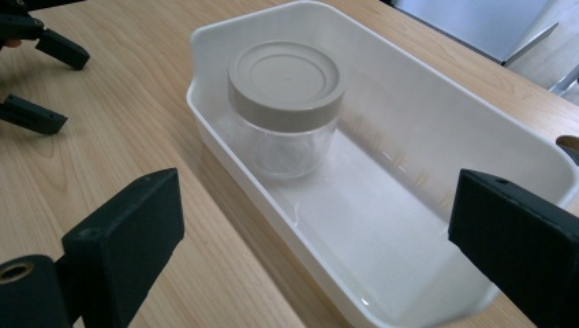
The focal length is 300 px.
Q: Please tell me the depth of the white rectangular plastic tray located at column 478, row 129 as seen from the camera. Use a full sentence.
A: The camera sees the white rectangular plastic tray located at column 478, row 129 at a depth of 7.9 inches.
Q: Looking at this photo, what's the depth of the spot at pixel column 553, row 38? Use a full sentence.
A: The photo places the spot at pixel column 553, row 38 at a depth of 73.3 inches.
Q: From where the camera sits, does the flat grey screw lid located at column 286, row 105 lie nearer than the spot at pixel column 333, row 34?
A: Yes
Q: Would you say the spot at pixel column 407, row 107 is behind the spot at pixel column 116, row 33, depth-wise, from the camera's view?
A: No
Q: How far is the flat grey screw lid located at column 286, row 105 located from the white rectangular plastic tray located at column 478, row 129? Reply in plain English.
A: Straight-line distance, the flat grey screw lid located at column 286, row 105 to the white rectangular plastic tray located at column 478, row 129: 5.2 inches.
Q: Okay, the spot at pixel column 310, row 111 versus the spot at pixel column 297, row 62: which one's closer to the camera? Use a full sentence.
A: Checking the spot at pixel column 310, row 111 against the spot at pixel column 297, row 62, the one with less depth is the spot at pixel column 310, row 111.
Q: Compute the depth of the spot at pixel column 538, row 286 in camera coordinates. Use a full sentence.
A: In this image, the depth of the spot at pixel column 538, row 286 is roughly 2.6 inches.
